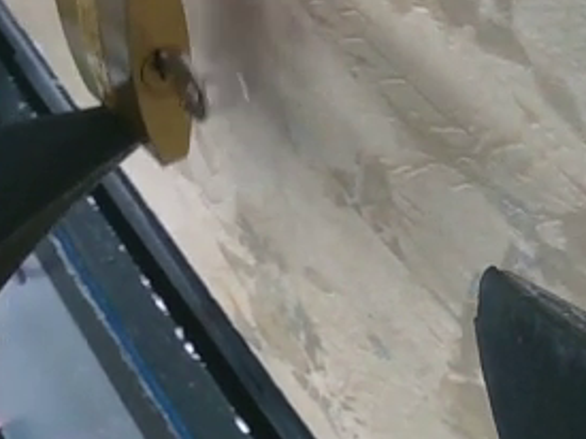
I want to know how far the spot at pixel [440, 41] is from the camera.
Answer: Roughly 19.1 centimetres from the viewpoint.
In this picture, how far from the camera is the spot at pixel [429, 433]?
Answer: Estimated at 25.1 centimetres.
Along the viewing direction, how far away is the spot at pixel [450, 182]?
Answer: I'd say 20.4 centimetres.
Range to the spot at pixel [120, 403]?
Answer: The spot at pixel [120, 403] sits about 46.9 centimetres away.
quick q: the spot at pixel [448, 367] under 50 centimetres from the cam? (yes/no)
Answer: yes
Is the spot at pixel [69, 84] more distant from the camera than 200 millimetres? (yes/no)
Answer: yes
